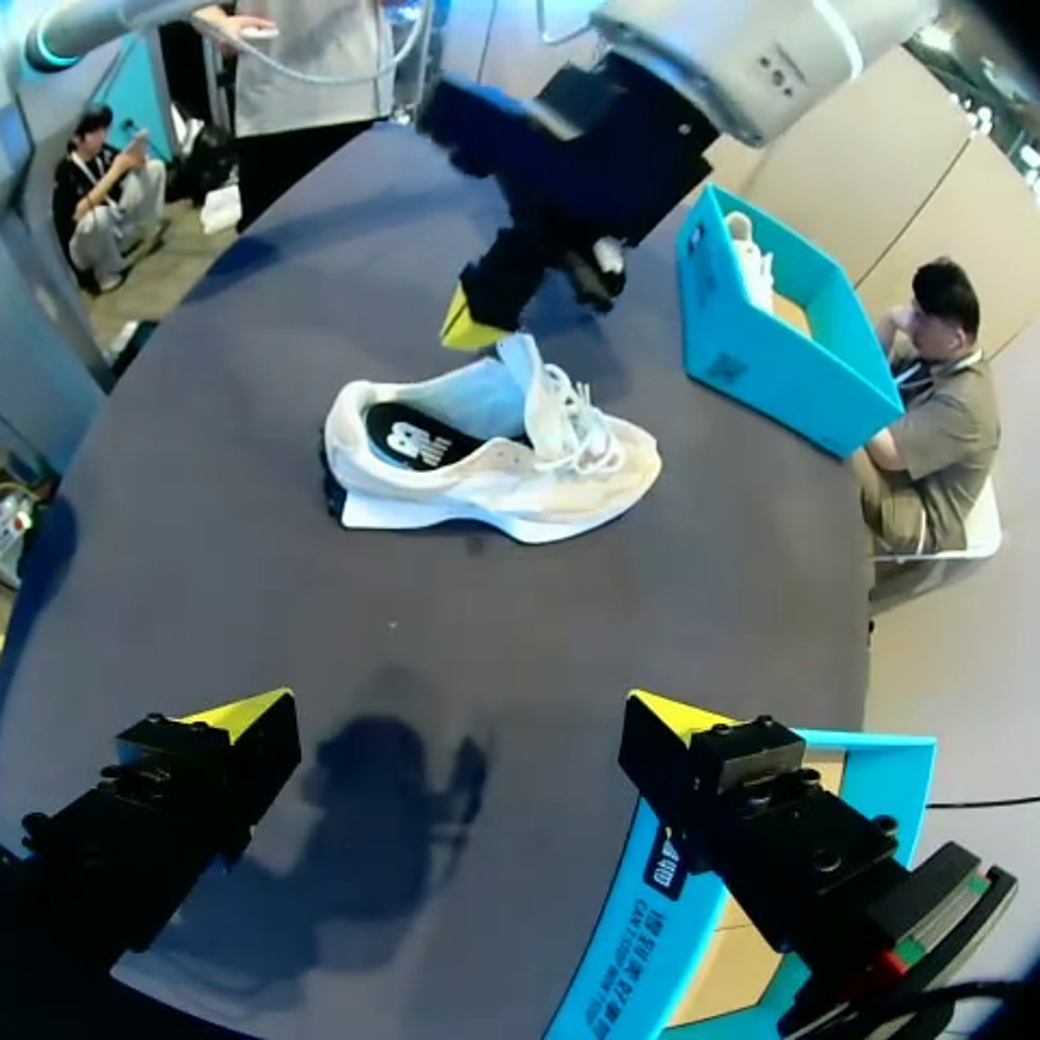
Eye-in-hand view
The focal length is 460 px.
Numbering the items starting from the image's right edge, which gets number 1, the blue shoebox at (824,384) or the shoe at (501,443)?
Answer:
the blue shoebox
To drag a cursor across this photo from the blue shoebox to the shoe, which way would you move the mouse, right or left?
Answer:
left
